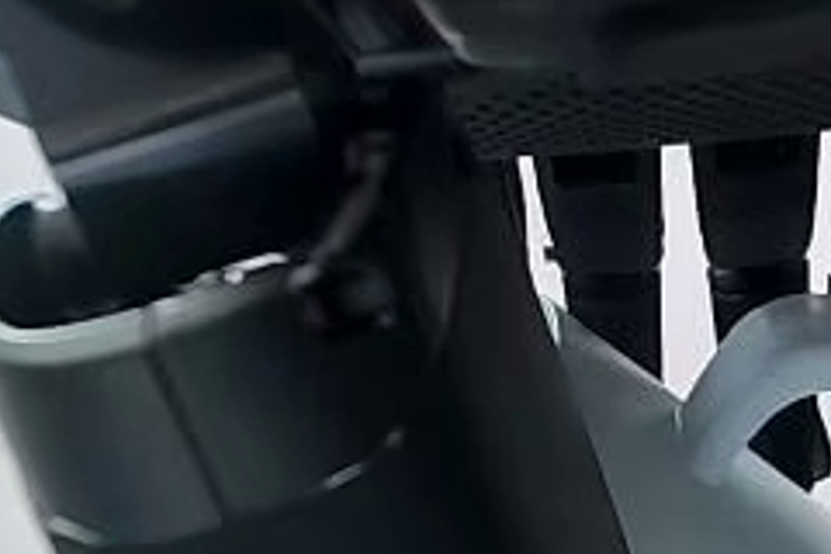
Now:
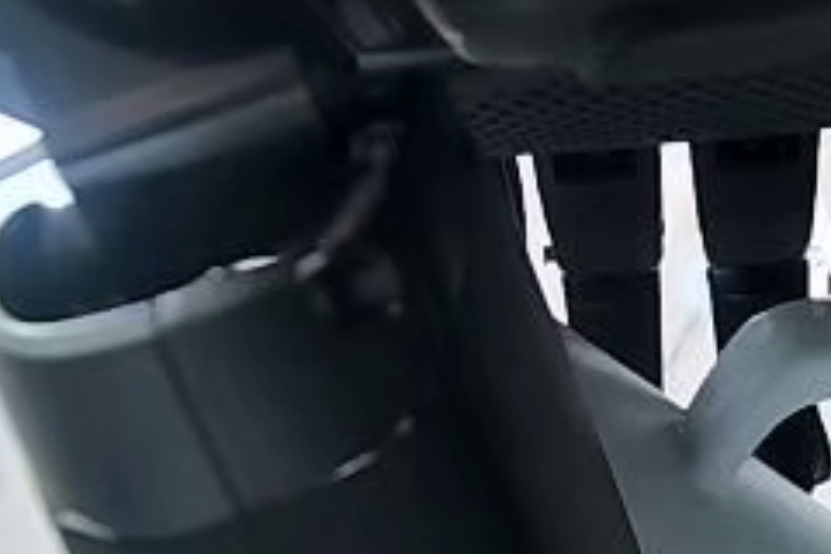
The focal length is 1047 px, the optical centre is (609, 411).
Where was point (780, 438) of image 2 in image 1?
on the gripper
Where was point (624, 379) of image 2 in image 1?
on the gripper
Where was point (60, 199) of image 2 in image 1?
on the gripper
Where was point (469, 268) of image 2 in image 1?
on the gripper
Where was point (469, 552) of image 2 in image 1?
on the gripper
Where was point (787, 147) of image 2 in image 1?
on the gripper
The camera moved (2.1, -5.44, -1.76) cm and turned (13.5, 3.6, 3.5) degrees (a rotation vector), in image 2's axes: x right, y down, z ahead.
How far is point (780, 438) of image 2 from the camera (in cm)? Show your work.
In image 1: it moves with the camera, so can't triangulate
Depth ≈ 15.0 cm
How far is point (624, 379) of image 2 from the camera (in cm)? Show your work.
In image 1: it moves with the camera, so can't triangulate
Depth ≈ 13.1 cm
